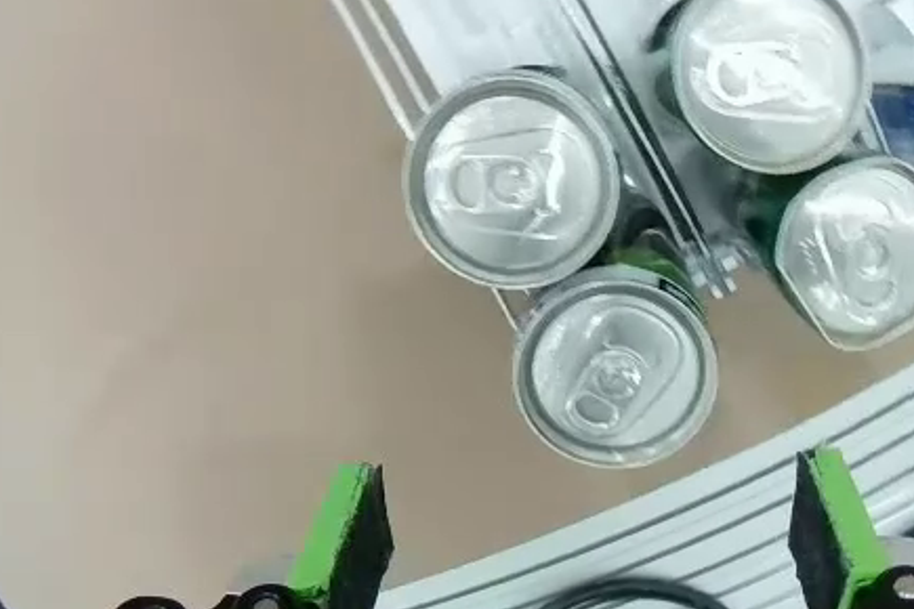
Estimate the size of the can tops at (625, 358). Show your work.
True span ≈ 5.4 cm
Edge pixels: (544, 441), (683, 301)
Span in the image = √((683 − 544)² + (441 − 301)²) = 197 px
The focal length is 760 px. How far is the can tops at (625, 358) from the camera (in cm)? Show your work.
Distance from the camera = focal length × true span ÷ span in the image = 760 × 5.4 ÷ 197 = 20.8 cm
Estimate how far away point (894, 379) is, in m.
0.477
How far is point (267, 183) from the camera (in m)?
0.355
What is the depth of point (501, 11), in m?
0.314
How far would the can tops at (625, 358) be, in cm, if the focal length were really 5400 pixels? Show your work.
Distance from the camera = focal length × true span ÷ span in the image = 5400 × 5.4 ÷ 197 = 148.0 cm
